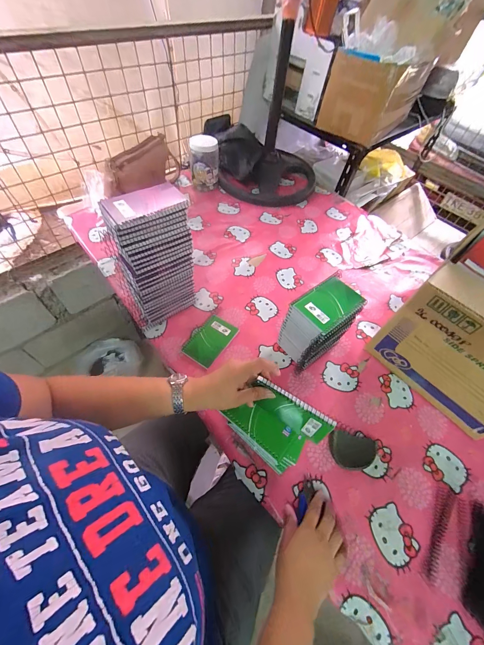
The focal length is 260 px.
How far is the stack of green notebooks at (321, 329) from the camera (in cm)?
59.0
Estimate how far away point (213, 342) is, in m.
0.643
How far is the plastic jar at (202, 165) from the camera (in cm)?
97.9
